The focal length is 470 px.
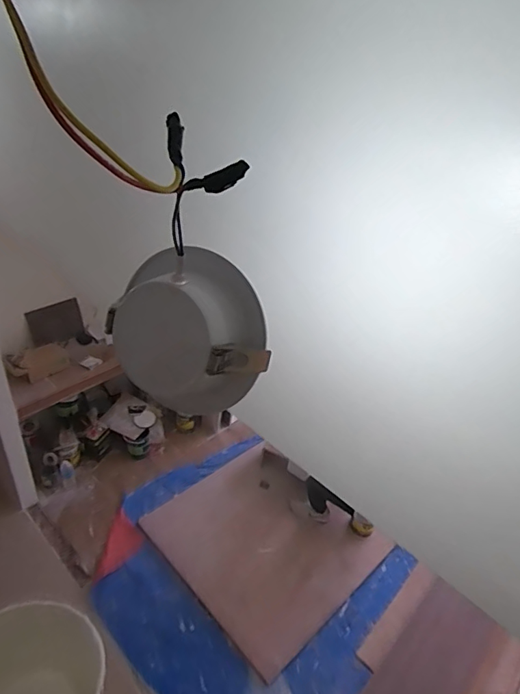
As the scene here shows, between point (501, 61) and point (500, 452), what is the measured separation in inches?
19.44

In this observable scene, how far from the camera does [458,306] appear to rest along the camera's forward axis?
712mm

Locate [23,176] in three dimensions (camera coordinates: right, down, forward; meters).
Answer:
(-1.078, -0.775, 2.165)

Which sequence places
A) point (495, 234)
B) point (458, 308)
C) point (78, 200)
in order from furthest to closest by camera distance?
point (78, 200), point (458, 308), point (495, 234)

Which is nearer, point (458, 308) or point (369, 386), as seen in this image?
point (458, 308)

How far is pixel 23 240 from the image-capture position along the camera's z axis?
2484mm

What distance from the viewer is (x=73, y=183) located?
2276mm

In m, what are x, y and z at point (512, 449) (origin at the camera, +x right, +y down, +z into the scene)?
(0.352, 0.143, 0.662)

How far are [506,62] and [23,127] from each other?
204.7 centimetres

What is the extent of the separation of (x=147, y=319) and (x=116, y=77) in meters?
0.90

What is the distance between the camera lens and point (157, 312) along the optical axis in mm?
283

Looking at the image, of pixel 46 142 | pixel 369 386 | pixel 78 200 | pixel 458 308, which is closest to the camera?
pixel 458 308

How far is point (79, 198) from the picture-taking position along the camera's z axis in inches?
94.37

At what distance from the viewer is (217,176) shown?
0.24 metres

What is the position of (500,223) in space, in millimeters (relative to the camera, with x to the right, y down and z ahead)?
(322, -165, 635)

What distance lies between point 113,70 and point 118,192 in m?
1.35

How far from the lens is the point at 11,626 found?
5.650 feet

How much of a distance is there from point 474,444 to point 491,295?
22.0 centimetres

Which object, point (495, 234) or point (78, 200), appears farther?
point (78, 200)

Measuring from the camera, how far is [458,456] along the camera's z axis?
717mm

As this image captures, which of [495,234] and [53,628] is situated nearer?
[495,234]

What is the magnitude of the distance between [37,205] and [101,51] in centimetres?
163.8

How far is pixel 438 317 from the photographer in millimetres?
737
